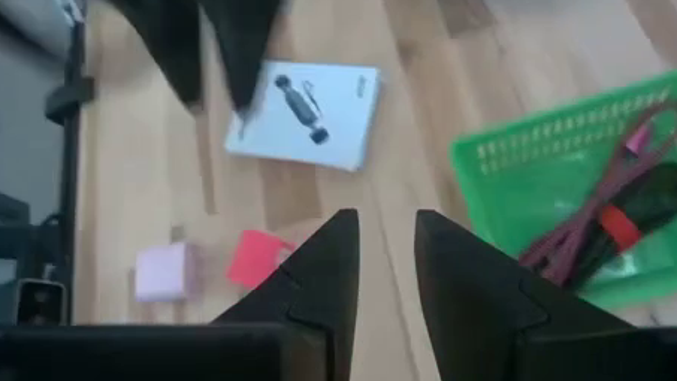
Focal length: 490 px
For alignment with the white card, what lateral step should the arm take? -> Left 38 millimeters
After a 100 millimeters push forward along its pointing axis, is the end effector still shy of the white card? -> Yes
